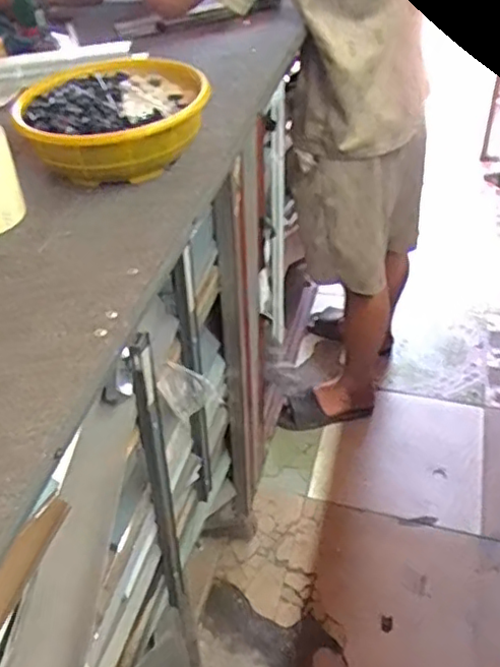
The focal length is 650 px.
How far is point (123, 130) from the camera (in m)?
0.74
